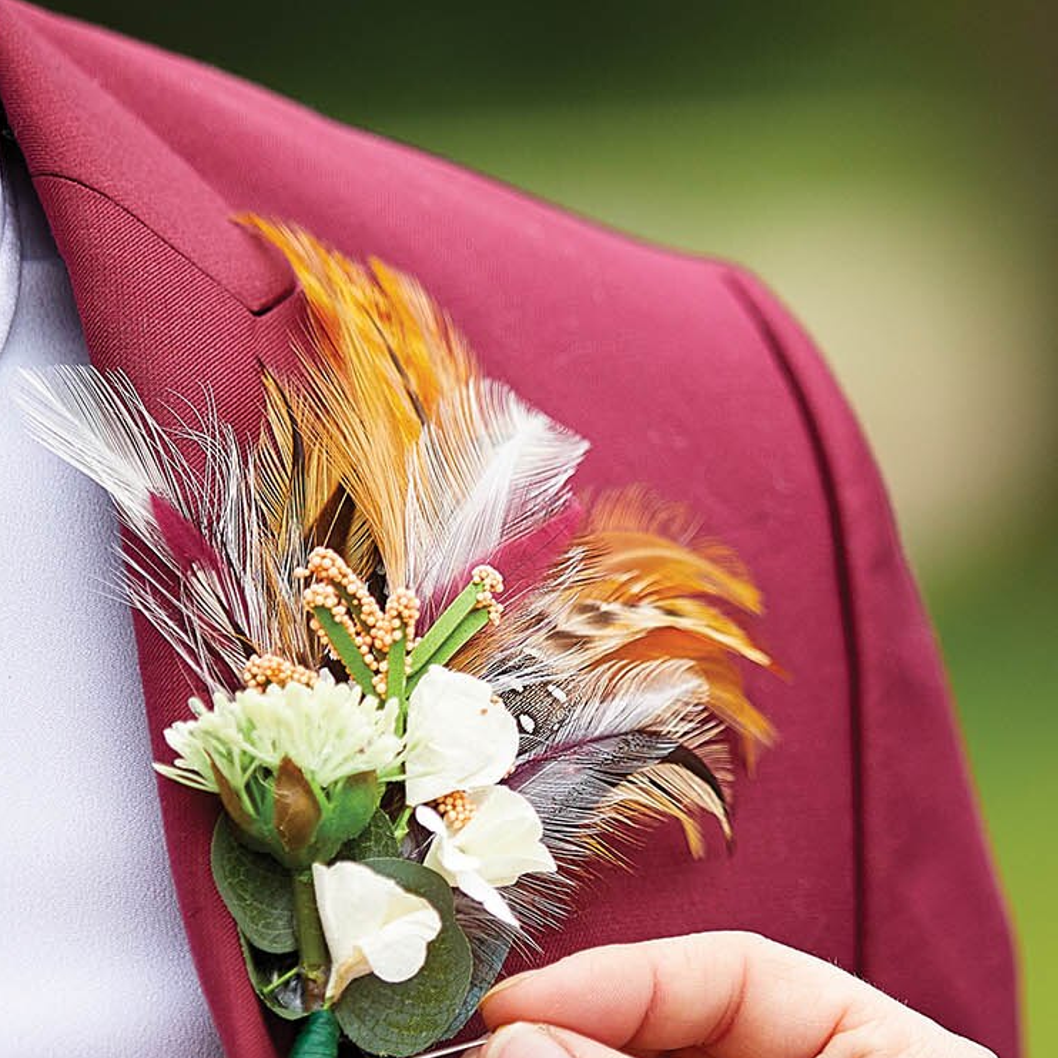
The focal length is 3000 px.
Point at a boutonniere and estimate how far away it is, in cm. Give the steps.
Pixel: (408, 658)
Edges: (251, 221), (519, 943)
Span in the image = sqrt((519 - 251)**2 + (943 - 221)**2) = 770 px
Physical span ~ 13.5 cm
Distance = focal length * physical span / span in the image = 3000 * 13.5 / 770 = 52.6 cm
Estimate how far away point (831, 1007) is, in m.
0.522
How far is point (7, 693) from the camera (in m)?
0.524
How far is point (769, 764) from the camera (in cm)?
58.1
